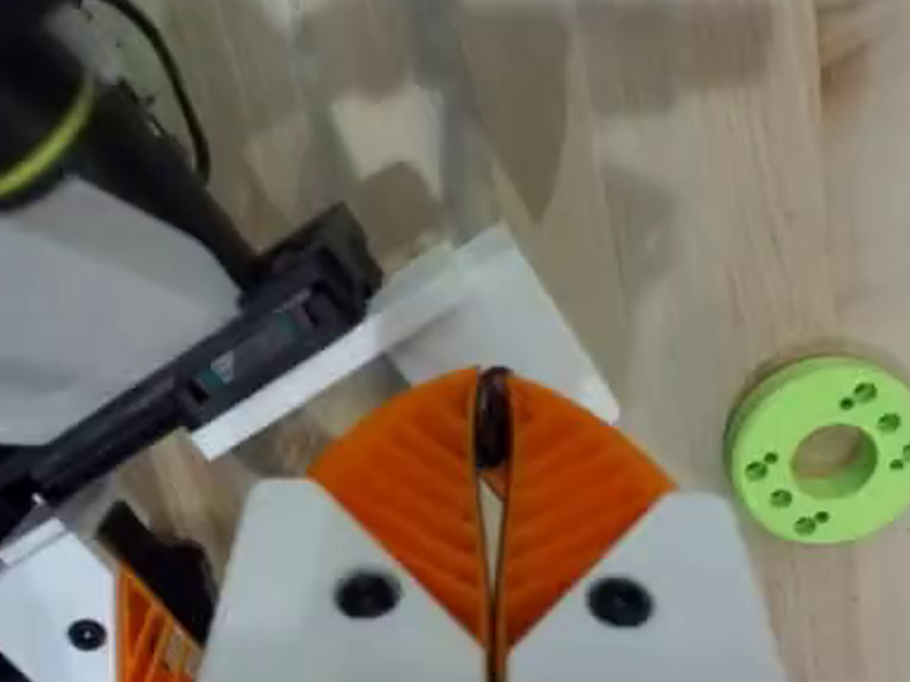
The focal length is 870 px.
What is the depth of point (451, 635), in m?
0.130
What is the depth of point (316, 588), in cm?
14.0
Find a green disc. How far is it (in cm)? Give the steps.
Pixel: (828, 429)
Edges: (758, 520), (899, 380)
Size in pixels = √((899 − 758)² + (520 − 380)²) = 199 px
Real size ≈ 8.7 cm
Distance = focal length × real size / size in pixels = 870 × 8.7 / 199 = 38.0 cm
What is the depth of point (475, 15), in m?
0.343
